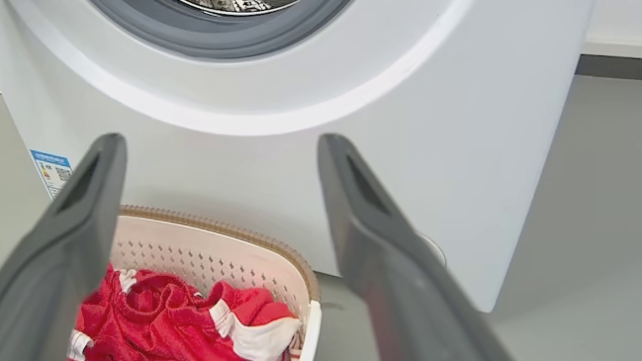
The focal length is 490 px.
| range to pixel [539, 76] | 40.0 centimetres |
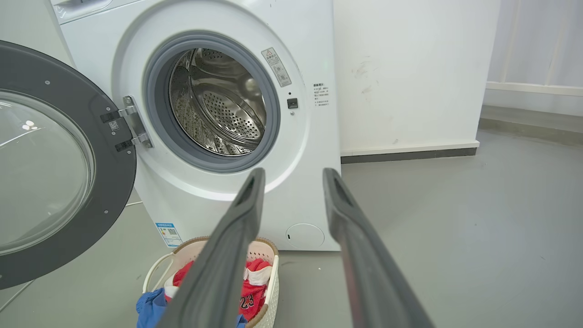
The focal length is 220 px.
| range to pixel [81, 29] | 47.2 centimetres |
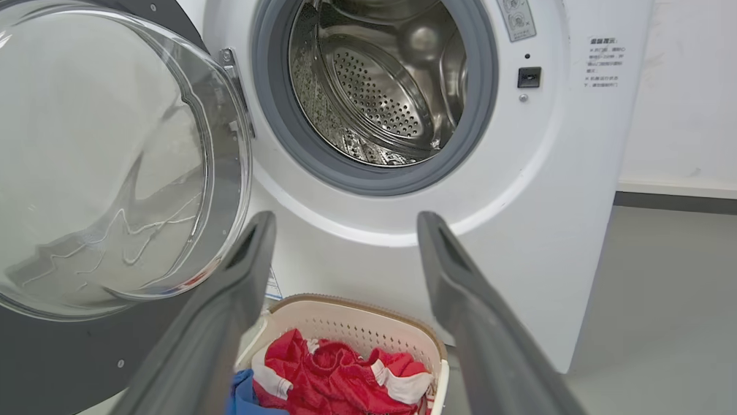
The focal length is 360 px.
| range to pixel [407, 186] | 52.9 centimetres |
